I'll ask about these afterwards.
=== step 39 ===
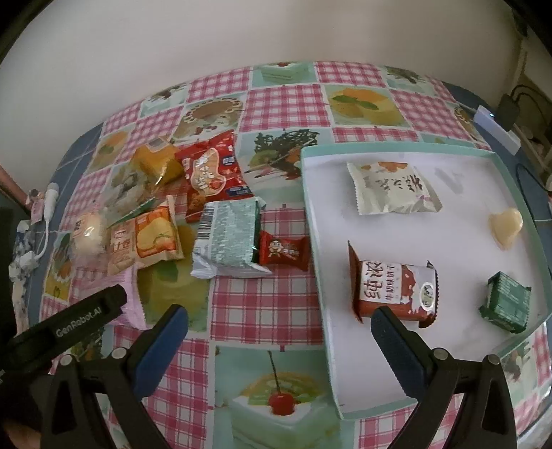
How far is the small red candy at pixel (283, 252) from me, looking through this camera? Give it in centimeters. 17.2 centimetres
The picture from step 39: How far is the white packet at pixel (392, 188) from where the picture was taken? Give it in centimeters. 18.0 centimetres
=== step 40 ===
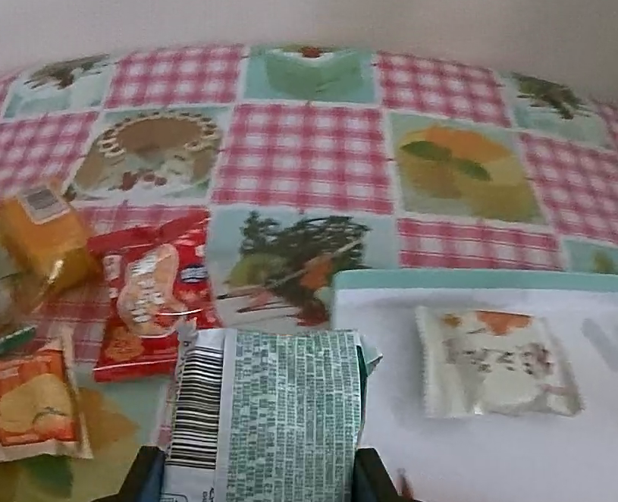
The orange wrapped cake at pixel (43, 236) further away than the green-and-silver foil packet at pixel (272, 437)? yes
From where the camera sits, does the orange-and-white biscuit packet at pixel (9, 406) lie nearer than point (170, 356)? yes
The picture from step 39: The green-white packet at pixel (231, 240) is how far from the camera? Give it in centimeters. 17.0 centimetres
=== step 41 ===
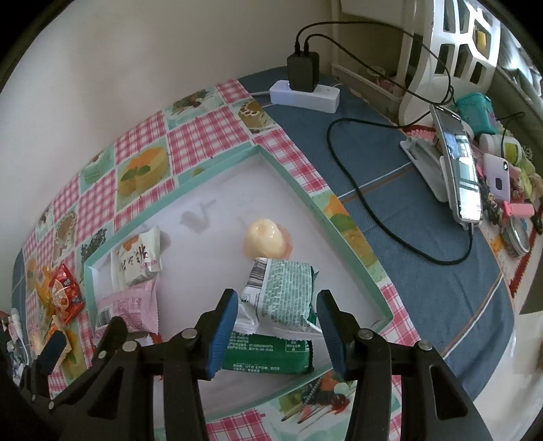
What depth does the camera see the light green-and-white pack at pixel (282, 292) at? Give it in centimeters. 14.5 centimetres
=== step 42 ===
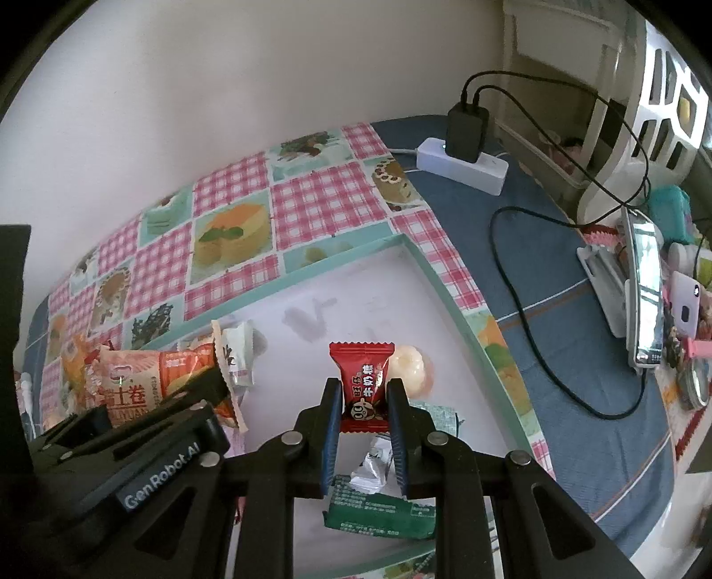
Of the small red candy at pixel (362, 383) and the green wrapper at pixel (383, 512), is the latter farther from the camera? yes
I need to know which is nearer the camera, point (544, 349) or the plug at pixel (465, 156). point (544, 349)
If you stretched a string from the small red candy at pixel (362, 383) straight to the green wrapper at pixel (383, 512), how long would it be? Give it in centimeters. 9.5 centimetres
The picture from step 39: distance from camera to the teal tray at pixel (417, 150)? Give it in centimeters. 20.1 centimetres
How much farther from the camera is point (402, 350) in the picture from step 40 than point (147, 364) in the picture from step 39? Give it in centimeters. 17.7 centimetres
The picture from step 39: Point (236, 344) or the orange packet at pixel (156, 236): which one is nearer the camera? point (236, 344)
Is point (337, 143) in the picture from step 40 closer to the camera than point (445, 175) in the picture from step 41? no
